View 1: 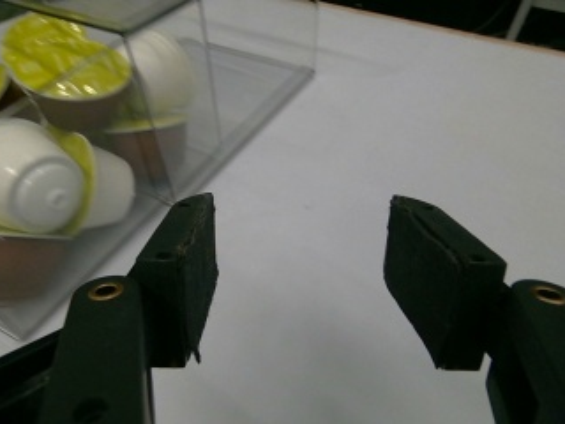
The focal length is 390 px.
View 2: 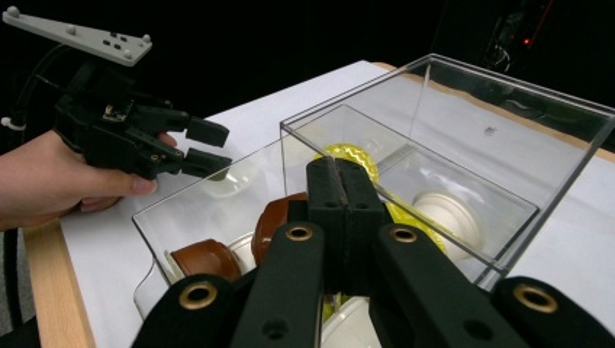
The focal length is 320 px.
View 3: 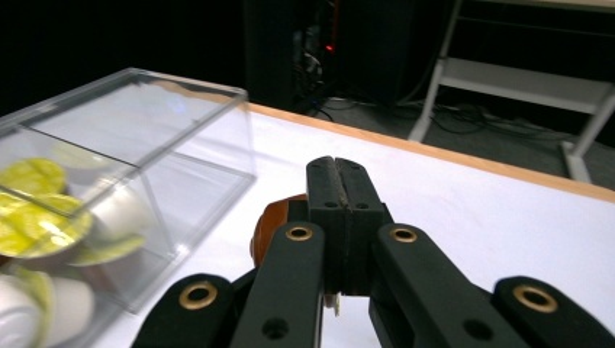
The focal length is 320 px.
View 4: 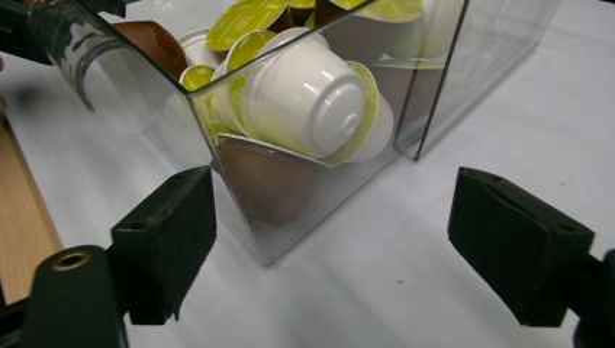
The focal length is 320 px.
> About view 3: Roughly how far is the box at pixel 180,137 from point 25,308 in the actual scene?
14 cm
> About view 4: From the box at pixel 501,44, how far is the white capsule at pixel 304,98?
15 cm
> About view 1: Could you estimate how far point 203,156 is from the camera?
24 cm
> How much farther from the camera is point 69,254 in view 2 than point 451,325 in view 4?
14 cm
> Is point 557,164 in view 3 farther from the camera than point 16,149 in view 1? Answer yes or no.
yes
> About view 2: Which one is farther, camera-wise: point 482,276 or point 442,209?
point 442,209
